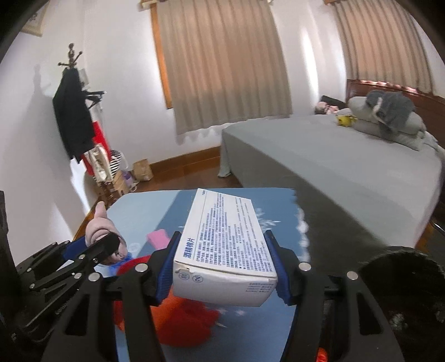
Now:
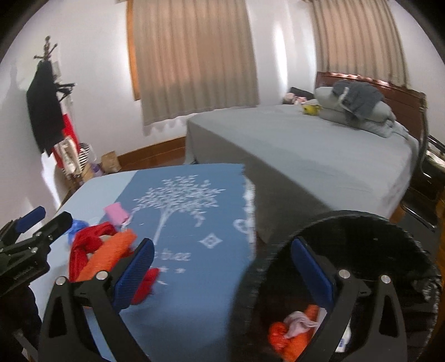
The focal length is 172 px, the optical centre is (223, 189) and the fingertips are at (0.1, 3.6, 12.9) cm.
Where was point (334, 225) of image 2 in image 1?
[384, 263]
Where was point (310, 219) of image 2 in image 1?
[359, 252]
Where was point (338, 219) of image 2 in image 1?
[388, 256]
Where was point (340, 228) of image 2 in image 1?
[388, 265]
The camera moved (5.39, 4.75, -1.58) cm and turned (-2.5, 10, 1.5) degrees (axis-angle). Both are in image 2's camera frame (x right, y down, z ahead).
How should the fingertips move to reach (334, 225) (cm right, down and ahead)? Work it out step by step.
Same point in image 1: (384, 263)
Lens distortion: too large to triangulate
Depth ≈ 23.2 cm
Right of the camera ≈ 18.1 cm
Down from the camera ≈ 5.8 cm
Offset = (right, down, depth) − fingertips = (18.1, 5.8, 23.2) − (0.1, 3.6, 12.9) = (18.0, 2.2, 10.3) cm
Would closing now pinch that exact spot? no
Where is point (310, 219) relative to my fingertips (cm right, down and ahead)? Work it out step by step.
Same point in image 1: (359, 252)
Lens distortion: too large to triangulate
Depth ≈ 24.2 cm
Right of the camera ≈ 13.7 cm
Down from the camera ≈ 4.6 cm
Offset = (right, down, depth) − fingertips = (13.7, 4.6, 24.2) − (0.1, 3.6, 12.9) = (13.6, 1.0, 11.3) cm
Would closing now pinch that exact spot? no
